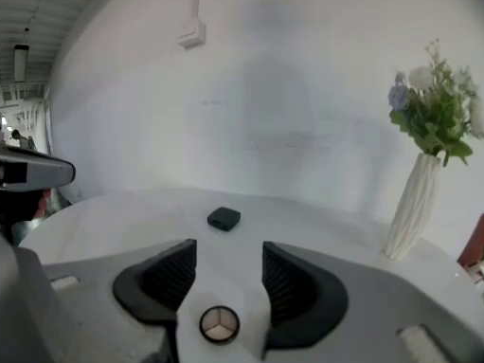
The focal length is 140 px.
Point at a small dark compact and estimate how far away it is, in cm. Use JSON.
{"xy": [223, 217], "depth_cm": 34.0}
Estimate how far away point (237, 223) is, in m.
0.345
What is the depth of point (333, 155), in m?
0.374
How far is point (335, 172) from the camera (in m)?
0.382
